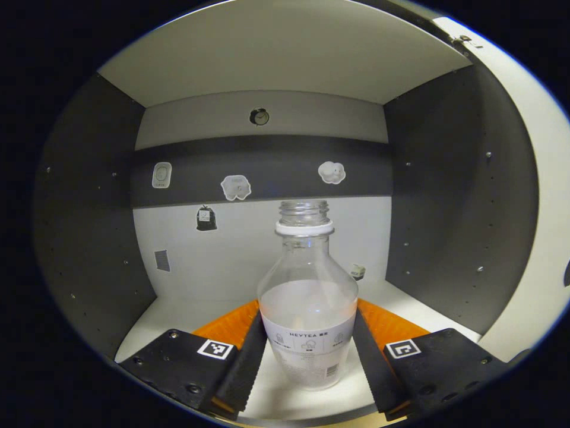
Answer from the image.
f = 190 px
(1) The spot at column 157, row 270 closer than the spot at column 386, row 337?
Solution: No
(2) Quick sanity check: the spot at column 350, row 170 more than 700 mm out from the camera?
Solution: No
(3) Find the distance between the spot at column 262, row 214 and the spot at column 157, row 270. I need it in mm.
Solution: 235
